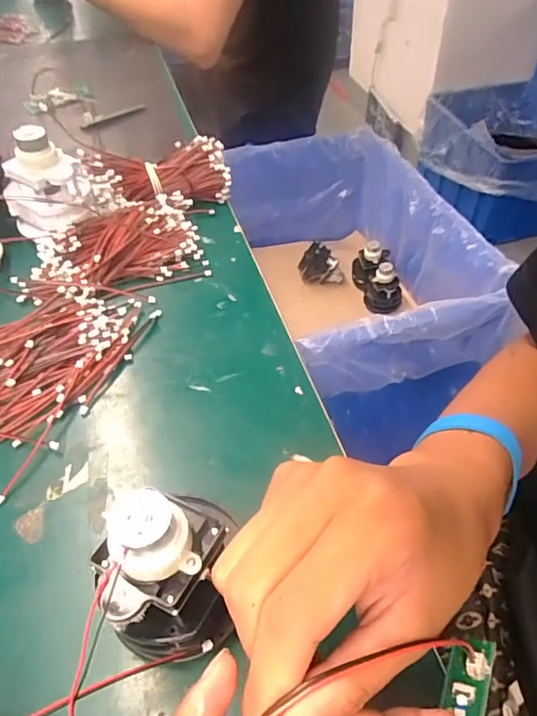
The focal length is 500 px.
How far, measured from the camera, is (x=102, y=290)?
41.6 cm

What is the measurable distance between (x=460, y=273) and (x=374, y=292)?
19.6cm

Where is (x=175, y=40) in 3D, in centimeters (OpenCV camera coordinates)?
(-14.6, -49.0, 88.6)

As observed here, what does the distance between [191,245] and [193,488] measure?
0.24 metres

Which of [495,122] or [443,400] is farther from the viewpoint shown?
[495,122]

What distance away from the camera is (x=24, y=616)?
0.24m

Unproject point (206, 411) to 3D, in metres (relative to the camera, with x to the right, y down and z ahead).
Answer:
(-0.041, 0.038, 0.335)

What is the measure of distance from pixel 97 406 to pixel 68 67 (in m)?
0.71

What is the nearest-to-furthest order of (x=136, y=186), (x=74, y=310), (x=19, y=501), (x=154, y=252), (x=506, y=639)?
(x=19, y=501) → (x=506, y=639) → (x=74, y=310) → (x=154, y=252) → (x=136, y=186)

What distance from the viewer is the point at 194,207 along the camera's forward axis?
1.674 feet

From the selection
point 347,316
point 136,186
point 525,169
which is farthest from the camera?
point 525,169

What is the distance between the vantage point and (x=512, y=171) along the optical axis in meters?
1.66

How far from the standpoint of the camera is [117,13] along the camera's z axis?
0.88 metres

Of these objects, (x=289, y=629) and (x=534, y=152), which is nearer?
(x=289, y=629)

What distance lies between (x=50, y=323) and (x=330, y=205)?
2.767 feet

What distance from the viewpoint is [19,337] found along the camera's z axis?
14.85 inches

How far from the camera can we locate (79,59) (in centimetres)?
86.6

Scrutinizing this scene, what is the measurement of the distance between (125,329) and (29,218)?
0.16m

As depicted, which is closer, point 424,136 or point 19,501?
point 19,501

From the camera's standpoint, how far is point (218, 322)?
40.0 cm

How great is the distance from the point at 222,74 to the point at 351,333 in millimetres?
768

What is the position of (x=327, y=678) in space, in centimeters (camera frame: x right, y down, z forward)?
(1.8, 9.7, 13.9)

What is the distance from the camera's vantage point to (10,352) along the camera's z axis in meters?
0.36
